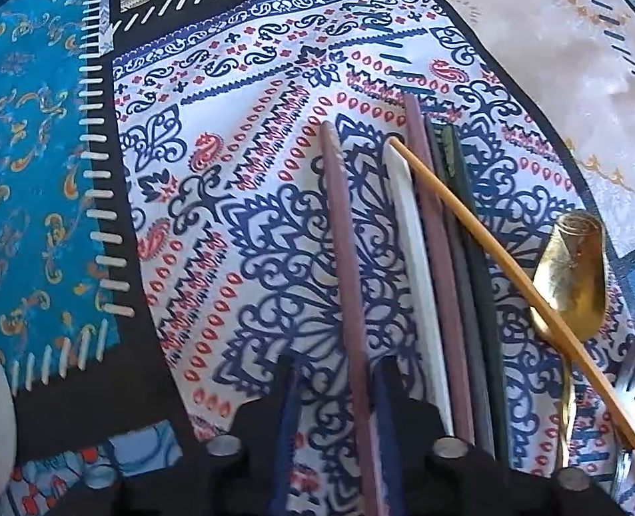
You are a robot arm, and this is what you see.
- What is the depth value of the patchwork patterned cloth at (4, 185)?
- About 15.4 centimeters.
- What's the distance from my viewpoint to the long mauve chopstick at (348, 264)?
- About 13.6 centimeters.
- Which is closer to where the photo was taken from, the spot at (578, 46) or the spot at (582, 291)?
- The spot at (582, 291).
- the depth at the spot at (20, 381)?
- About 12.7 centimeters.
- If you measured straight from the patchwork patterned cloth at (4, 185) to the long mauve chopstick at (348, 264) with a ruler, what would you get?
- About 16.9 centimeters.
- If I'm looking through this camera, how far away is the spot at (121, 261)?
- About 14.0 centimeters.
